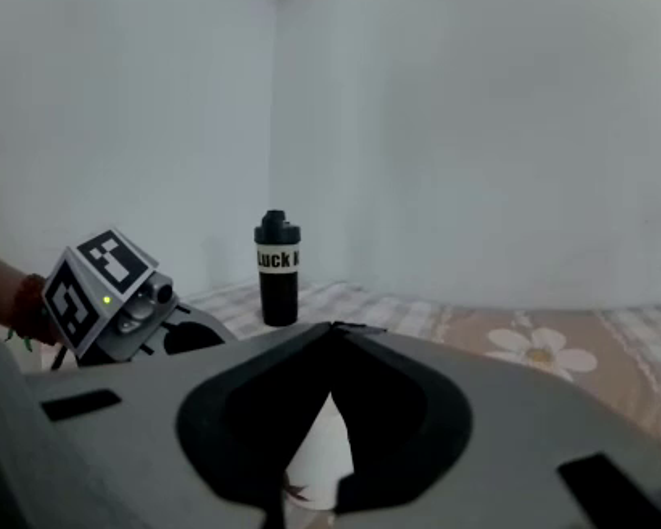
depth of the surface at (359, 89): 534 mm
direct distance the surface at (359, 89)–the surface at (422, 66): 178 mm
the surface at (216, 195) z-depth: 631 mm
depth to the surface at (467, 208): 471 mm
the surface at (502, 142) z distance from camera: 396 mm
